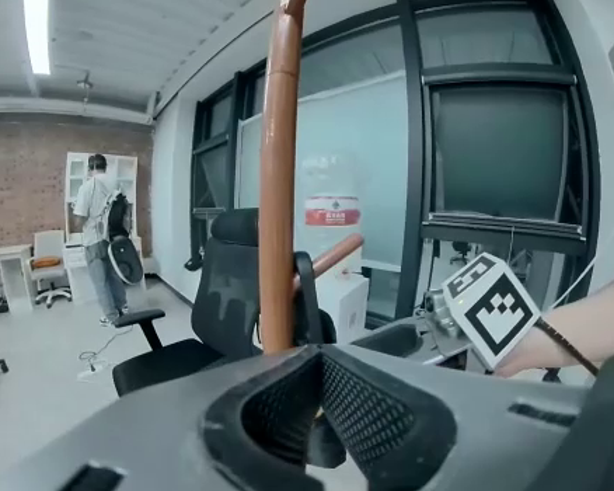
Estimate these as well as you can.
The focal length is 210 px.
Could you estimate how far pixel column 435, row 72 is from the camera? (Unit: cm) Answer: 84.3 centimeters or so.
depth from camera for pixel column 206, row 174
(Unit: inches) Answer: Maybe 101.8 inches.
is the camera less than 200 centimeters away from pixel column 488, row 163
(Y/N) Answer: Y
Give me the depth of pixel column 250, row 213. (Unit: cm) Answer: It's 94.3 centimeters away.
